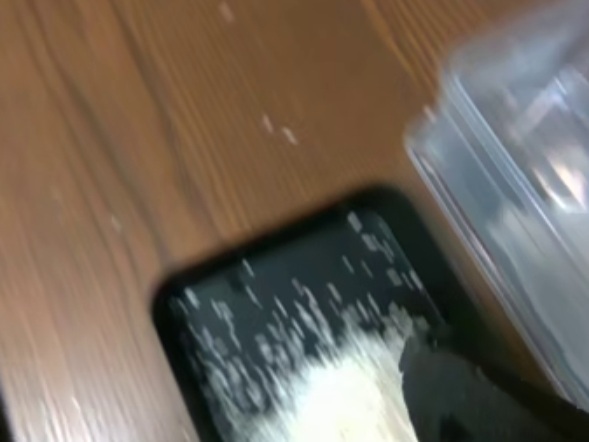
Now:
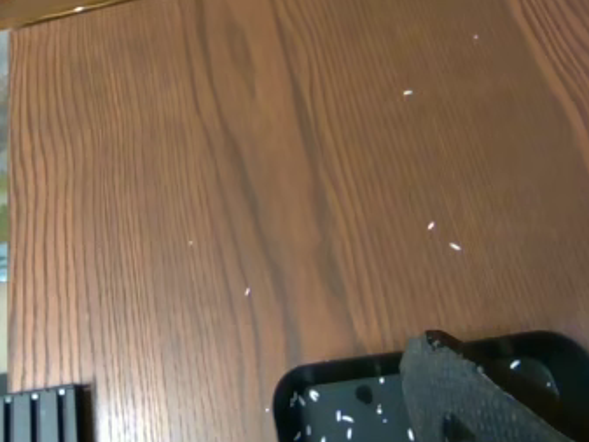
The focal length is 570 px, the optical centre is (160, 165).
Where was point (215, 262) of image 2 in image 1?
[82, 204]
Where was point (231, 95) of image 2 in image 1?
[67, 48]
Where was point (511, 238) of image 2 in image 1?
[333, 116]
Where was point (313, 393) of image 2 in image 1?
[190, 294]
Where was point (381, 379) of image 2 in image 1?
[247, 264]
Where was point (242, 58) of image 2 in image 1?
[70, 12]
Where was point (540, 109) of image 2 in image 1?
[338, 0]
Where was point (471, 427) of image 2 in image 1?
on the gripper
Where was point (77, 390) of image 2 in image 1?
out of view
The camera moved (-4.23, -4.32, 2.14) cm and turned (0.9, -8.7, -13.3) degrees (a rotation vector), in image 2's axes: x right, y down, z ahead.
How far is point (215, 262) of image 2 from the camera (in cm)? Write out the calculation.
In image 1: (82, 204)
Lens distortion: small
Corrected for the turn = (82, 204) rotated by (-0.9, 8.7, 13.3) degrees = (160, 204)
Parallax in y = 204 - 262 = -58 px
Pixels from centre = 204 - 165 = 39 px
Depth = (focal length × move down - pixels from centre × move ahead) / parallax = (570 × (-4.32) - 39 × 2.14) / (-58) = (-2462.4 - 83.46) / (-58) = -2545.86 / (-58) = 43.9 cm
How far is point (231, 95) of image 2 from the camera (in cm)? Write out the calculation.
In image 1: (67, 48)
Lens distortion: small
Corrected for the turn = (67, 48) rotated by (-0.9, 8.7, 13.3) degrees = (182, 50)
Parallax in x = 182 - 231 = -49 px
Pixels from centre = 182 - 160 = 22 px
Depth = (focal length × move right - pixels from centre × move ahead) / parallax = (570 × (-4.23) - 22 × 2.14) / (-49) = (-2411.1 - 47.08) / (-49) = -2458.18 / (-49) = 50.2 cm
